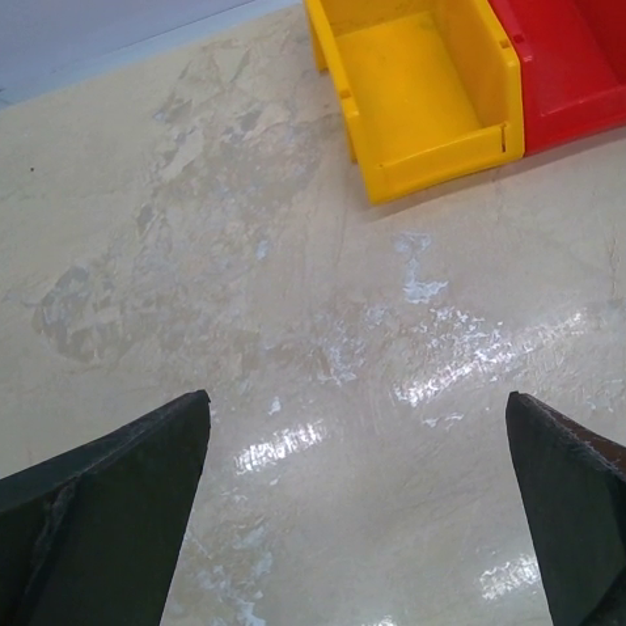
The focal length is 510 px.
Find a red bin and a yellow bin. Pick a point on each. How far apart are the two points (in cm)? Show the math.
Red bin: at (601, 59), depth ~ 42.2 cm
Yellow bin: at (426, 71), depth ~ 42.5 cm
Gap across the image ~ 14.7 cm
Depth gap = 42.5 - 42.2 = 0.3 cm
Distance = sqrt(gap across the image**2 + depth gap**2) = sqrt(14.7**2 + 0.3**2) = 14.7 cm
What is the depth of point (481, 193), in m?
0.399
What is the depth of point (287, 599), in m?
0.332
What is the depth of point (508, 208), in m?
0.395
